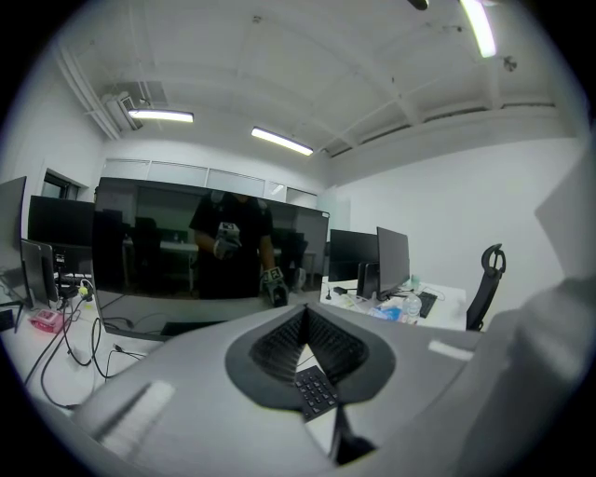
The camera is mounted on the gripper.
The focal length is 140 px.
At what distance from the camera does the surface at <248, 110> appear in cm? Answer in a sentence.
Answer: It's 213 cm away.
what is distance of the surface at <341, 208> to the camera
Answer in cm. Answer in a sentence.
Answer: The depth is 291 cm.
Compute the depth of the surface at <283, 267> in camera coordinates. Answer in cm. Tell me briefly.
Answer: Somewhere near 37 cm.
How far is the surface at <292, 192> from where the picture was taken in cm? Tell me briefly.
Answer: Roughly 324 cm from the viewpoint.
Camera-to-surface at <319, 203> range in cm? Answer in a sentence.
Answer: It's 331 cm away.
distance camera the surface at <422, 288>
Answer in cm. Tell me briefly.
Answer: Depth: 95 cm.
